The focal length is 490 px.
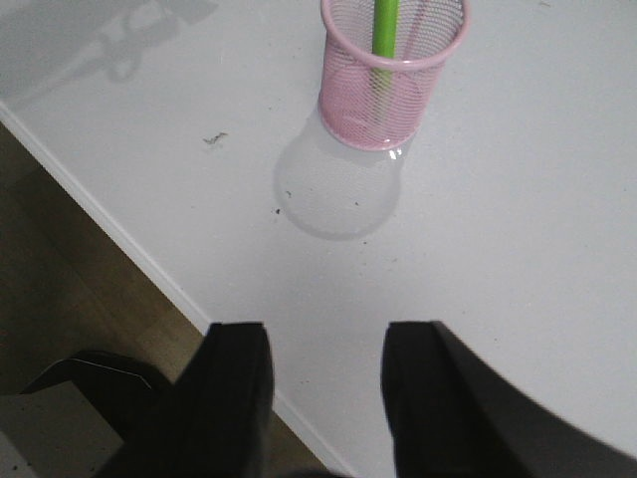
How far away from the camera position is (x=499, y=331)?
323mm

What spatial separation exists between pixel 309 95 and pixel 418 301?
0.18 meters

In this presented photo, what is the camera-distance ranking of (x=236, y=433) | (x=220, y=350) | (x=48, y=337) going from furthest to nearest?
1. (x=48, y=337)
2. (x=220, y=350)
3. (x=236, y=433)

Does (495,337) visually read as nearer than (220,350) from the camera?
No

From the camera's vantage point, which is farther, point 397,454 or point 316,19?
point 316,19

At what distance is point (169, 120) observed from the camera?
0.37 metres

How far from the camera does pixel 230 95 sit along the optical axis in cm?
38.3

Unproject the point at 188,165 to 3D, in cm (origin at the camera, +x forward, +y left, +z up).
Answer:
(35.7, 9.2, 4.5)

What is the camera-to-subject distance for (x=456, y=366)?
9.2 cm

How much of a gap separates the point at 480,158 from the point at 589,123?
0.10 metres

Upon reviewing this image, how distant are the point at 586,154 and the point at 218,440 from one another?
1.265 ft

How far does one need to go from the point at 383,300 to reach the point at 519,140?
16.9 cm

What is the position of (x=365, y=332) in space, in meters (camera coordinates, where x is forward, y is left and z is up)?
(0.318, -0.033, -0.068)

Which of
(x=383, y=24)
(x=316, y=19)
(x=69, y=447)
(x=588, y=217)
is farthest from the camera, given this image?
(x=69, y=447)

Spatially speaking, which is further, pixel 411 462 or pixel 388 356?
pixel 388 356

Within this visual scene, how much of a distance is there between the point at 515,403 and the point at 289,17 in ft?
1.30

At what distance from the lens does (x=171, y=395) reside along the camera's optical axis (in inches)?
3.50

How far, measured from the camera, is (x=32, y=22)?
0.40 metres

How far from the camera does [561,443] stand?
71 mm

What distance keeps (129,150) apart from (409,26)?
8.59 inches

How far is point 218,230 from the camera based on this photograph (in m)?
0.34

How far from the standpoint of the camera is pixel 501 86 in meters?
0.40

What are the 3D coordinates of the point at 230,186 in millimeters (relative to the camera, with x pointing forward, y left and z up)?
(352, 61, 29)
